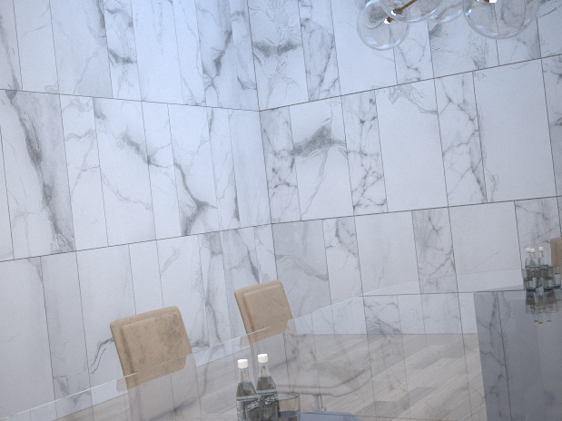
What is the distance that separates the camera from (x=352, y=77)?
8279mm

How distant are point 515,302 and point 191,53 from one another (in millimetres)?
4790

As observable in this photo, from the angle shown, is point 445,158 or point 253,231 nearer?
point 445,158

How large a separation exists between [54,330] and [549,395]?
452 cm

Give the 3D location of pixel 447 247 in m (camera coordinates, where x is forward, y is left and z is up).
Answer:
(7.89, -1.60, -0.35)

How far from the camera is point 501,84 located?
297 inches

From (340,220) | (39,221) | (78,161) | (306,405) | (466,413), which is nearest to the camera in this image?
(466,413)

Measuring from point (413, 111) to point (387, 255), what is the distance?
1.47 meters

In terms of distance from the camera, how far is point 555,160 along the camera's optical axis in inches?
289

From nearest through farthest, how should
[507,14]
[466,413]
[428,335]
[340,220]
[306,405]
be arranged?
[466,413]
[306,405]
[507,14]
[428,335]
[340,220]

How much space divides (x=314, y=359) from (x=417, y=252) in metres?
5.14

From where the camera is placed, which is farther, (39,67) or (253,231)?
(253,231)

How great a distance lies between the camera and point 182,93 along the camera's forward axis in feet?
25.2

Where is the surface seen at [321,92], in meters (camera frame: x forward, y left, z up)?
(8.46, -0.43, 1.24)

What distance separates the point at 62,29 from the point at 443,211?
3.93 metres

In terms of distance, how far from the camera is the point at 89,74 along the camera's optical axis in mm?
6593

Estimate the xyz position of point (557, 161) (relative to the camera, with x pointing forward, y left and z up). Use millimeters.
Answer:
(7325, -2468, 435)

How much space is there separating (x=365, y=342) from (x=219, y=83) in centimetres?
535

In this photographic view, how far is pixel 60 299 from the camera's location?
6096 millimetres

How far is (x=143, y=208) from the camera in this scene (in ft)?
23.1

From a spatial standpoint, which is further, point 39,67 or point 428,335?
point 39,67

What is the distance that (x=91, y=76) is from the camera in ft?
21.7

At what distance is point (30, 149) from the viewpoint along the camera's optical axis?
597 cm
